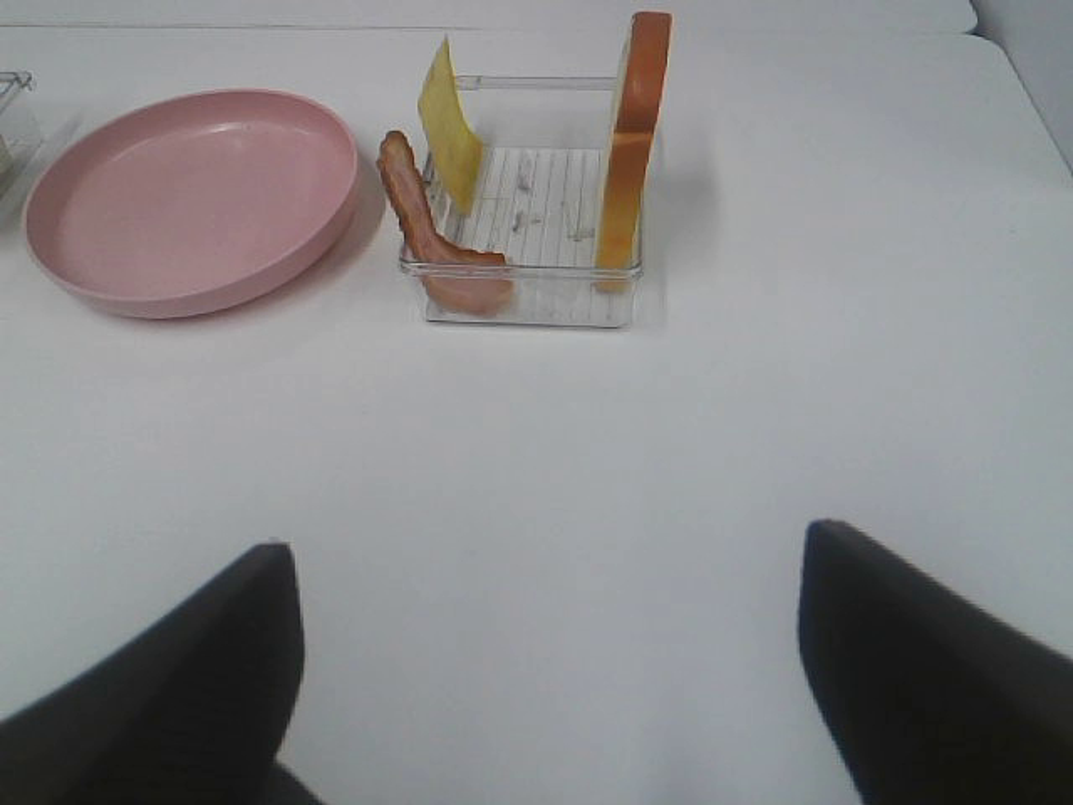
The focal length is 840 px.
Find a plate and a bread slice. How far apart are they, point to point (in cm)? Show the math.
Plate: at (203, 200), depth ~ 55.6 cm
Bread slice: at (642, 67), depth ~ 42.0 cm
Difference in the image plane ~ 27.5 cm
Depth difference = 55.6 - 42.0 = 13.6 cm
Total distance = sqrt(difference in the image plane**2 + depth difference**2) = sqrt(27.5**2 + 13.6**2) = 30.7 cm
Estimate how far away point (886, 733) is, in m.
0.097
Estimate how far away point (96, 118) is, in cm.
63.1
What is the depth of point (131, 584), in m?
0.384
